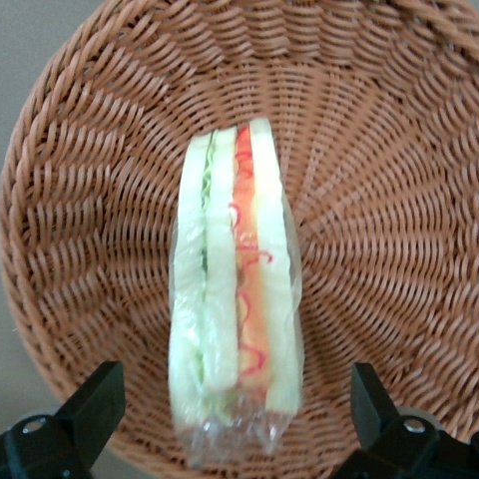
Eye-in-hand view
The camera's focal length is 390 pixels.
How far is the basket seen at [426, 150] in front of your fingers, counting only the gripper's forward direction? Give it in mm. 87
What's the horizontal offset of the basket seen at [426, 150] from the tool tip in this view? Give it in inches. right 4.3
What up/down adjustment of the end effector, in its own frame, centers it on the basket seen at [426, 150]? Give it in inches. up 3.8
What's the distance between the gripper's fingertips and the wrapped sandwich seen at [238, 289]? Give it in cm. 3.7
